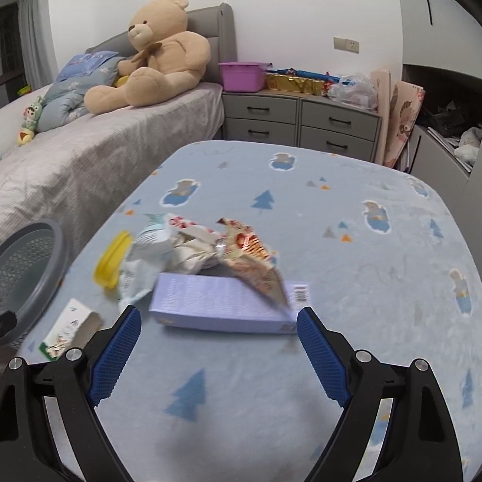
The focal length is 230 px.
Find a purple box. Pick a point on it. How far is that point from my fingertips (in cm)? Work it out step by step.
Where the fingertips would meet: pixel (221, 311), depth: about 12.9 cm
Purple box: pixel (215, 303), depth: about 19.9 cm
Forward = object depth - fingertip depth = 19.9 - 12.9 = 7.0 cm
Right of the fingertips: about -0.4 cm
Down from the fingertips: about 1.3 cm
Distance = sqrt(forward^2 + right^2 + down^2) = sqrt(7.0^2 + (-0.4)^2 + 1.3^2) = 7.1 cm
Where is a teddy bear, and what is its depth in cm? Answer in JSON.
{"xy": [168, 66], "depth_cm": 95.0}
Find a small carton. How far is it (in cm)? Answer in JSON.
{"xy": [78, 323], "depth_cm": 20.1}
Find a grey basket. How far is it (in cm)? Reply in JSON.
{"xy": [28, 270], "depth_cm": 38.7}
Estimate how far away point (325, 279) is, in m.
0.25
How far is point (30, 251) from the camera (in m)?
0.38
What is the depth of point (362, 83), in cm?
79.1
